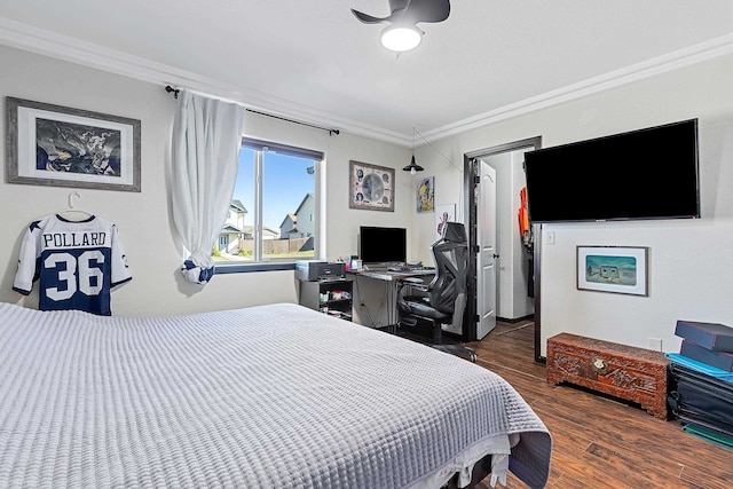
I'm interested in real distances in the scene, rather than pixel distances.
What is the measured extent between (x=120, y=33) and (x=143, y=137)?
723 millimetres

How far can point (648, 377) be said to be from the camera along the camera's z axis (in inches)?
91.5

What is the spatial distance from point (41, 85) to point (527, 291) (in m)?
5.87

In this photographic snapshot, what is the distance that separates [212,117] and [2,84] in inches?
50.6

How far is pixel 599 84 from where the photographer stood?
9.47 feet

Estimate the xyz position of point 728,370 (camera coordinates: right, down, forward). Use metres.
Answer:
(2.17, 0.75, 2.01)

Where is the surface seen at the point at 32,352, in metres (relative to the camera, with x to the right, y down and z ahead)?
(-1.36, 0.44, 1.37)

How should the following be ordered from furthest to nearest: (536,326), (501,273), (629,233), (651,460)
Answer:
(501,273)
(536,326)
(629,233)
(651,460)

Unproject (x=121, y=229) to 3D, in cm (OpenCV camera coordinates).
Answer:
(-190, -12, 262)

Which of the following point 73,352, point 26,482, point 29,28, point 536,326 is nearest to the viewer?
point 26,482

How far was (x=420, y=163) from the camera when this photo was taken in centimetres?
463

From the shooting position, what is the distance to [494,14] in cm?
208

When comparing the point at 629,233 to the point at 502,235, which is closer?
the point at 629,233

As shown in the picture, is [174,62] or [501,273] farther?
[501,273]

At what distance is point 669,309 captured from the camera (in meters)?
2.58

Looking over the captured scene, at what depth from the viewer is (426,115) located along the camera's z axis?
149 inches

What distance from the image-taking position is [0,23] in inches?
84.4

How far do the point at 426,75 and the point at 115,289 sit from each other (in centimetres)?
303

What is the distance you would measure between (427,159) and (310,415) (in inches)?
158

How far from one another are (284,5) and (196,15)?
0.58m

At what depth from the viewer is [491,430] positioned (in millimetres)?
1271

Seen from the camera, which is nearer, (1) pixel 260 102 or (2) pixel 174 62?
(2) pixel 174 62

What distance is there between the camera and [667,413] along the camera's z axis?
7.39 ft
